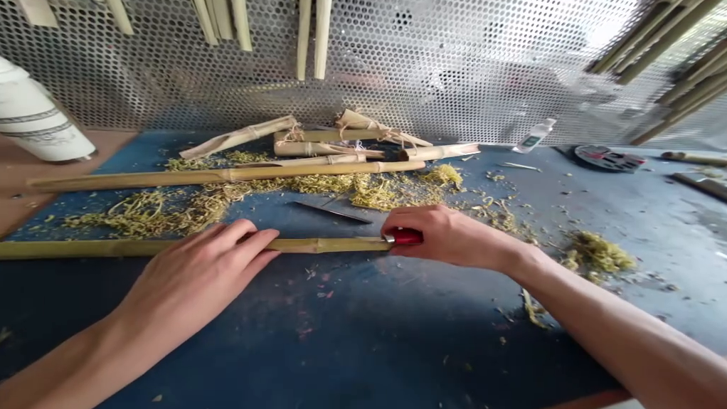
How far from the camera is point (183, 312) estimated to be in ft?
0.594

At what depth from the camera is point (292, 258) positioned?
0.924ft

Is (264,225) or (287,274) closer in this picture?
(287,274)

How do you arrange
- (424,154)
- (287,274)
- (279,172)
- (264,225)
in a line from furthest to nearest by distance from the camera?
(424,154) → (279,172) → (264,225) → (287,274)

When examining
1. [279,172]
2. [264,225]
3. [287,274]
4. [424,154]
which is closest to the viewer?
[287,274]

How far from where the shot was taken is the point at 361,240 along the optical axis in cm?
29.5

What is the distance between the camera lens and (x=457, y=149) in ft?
1.700

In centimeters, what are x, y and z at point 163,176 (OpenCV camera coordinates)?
(-29.9, -5.4, 31.7)

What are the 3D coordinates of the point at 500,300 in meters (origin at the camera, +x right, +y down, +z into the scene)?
(0.164, 0.151, 0.288)

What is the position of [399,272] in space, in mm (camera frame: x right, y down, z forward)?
(44, 113, 295)

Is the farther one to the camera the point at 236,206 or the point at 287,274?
the point at 236,206

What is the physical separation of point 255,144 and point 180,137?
155 mm

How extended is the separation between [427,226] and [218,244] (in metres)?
0.213

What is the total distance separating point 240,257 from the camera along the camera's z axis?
21.2 centimetres

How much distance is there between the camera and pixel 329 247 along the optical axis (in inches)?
11.27

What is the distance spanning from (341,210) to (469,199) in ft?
0.811

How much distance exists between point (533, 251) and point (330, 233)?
0.781 feet

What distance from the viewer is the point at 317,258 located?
289 millimetres

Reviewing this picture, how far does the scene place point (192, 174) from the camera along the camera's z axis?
32.8 centimetres

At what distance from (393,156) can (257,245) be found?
385 millimetres

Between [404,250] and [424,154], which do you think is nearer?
[404,250]

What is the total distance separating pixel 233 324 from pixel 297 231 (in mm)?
145

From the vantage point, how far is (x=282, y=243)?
274 mm
